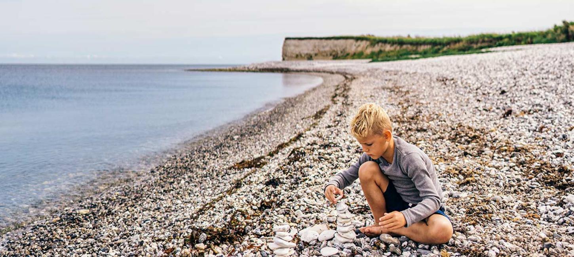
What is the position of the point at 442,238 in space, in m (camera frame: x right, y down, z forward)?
(1.53, 1.08, 3.93)

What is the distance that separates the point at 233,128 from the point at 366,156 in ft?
36.4

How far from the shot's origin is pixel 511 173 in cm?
620

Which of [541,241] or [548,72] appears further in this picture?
[548,72]

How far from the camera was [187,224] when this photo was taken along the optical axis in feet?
18.9

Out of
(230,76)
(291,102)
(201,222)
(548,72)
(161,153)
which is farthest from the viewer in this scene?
(230,76)

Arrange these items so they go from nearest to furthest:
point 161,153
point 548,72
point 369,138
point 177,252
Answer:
1. point 369,138
2. point 177,252
3. point 161,153
4. point 548,72

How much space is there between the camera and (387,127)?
377cm

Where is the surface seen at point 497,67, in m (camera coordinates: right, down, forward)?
(10.31, -3.00, 19.62)

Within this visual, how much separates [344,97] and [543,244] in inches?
590

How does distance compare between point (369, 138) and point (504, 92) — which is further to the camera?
point (504, 92)

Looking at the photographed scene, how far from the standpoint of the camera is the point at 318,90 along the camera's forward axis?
2577cm

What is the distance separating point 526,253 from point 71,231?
249 inches

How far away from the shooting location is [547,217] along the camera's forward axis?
15.1 ft

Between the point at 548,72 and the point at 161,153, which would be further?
the point at 548,72

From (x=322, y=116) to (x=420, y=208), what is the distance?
10.5m

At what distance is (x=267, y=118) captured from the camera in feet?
53.5

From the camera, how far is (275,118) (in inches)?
634

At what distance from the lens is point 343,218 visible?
4422 millimetres

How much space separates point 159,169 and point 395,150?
7345 millimetres

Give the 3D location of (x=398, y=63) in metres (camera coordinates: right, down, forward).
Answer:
(10.71, -6.20, 38.38)

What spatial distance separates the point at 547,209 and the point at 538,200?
0.37 metres

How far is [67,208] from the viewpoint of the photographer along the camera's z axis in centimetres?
750
